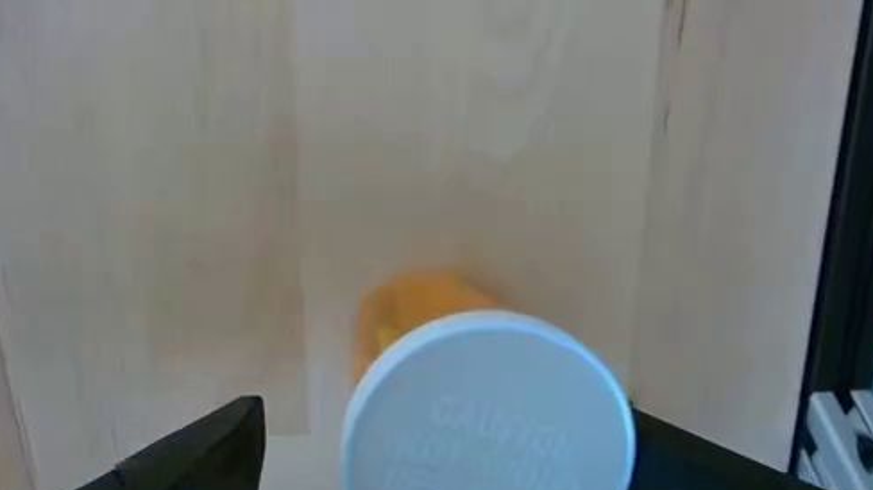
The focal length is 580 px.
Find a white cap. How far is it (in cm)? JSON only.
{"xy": [487, 422], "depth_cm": 8.2}
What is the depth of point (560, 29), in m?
0.143
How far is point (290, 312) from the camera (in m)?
0.153
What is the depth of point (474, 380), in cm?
8.0
